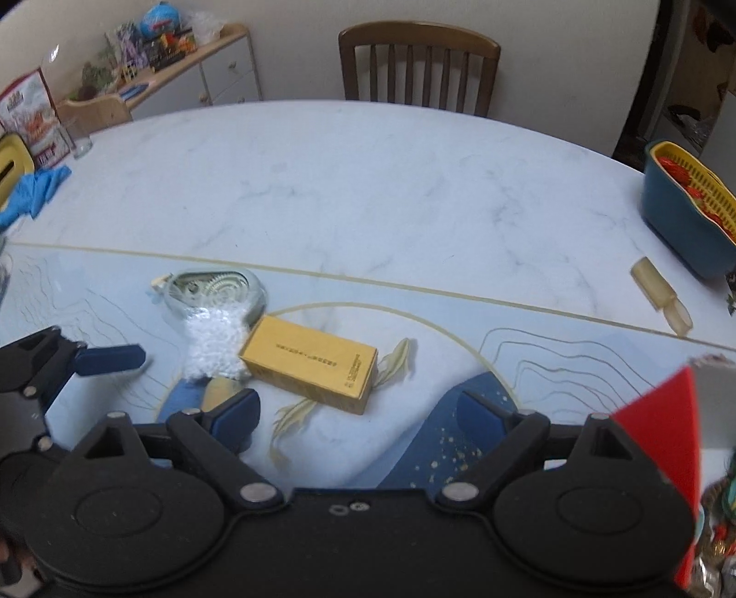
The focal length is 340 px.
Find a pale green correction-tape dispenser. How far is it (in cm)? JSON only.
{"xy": [216, 288], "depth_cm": 23.1}
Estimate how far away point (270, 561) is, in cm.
4.0
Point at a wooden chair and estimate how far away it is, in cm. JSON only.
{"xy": [427, 77], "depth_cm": 83.8}
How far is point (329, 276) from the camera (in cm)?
25.1
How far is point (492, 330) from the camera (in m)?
0.221
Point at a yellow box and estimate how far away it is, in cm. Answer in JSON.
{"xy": [310, 364], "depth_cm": 17.9}
